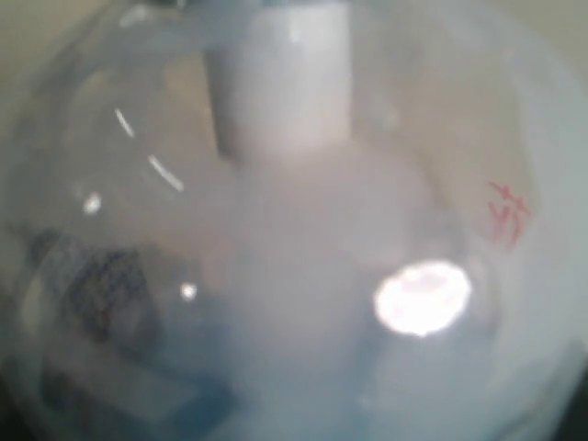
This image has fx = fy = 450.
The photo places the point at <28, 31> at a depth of 37 cm.
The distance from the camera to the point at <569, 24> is 31 cm.
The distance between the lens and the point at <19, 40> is 36 cm.
